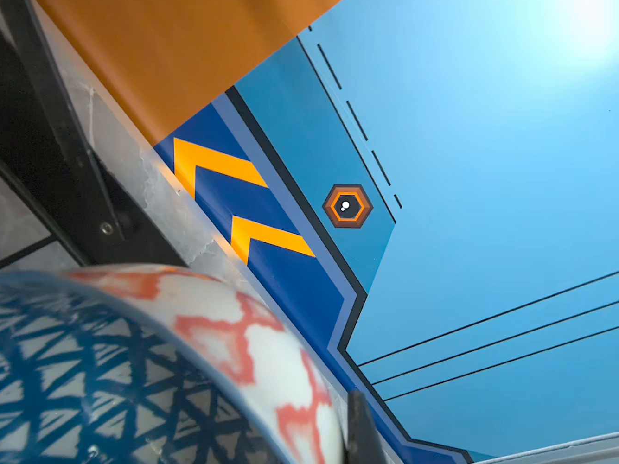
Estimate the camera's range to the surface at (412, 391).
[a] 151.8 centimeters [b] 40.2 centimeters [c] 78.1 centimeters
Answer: b
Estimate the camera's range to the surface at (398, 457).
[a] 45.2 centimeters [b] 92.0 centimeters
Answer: a
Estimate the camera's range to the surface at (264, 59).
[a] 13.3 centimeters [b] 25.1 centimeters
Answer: b
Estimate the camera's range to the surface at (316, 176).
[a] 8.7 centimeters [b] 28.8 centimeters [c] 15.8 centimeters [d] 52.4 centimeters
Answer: b
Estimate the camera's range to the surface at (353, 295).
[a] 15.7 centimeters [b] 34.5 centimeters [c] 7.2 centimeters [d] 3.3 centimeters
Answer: b
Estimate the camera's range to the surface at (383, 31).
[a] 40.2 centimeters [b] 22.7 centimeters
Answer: b
